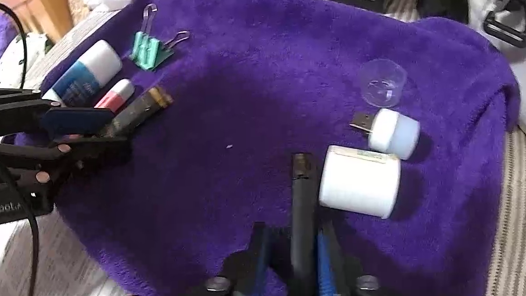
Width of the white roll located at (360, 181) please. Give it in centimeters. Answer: 3.2 centimeters
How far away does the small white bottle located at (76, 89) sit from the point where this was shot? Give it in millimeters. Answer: 166 millimeters
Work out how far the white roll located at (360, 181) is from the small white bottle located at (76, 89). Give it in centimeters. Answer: 21.5 centimeters
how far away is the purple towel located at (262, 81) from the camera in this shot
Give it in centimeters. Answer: 18.0 centimeters
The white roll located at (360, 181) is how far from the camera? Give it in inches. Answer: 4.4 inches
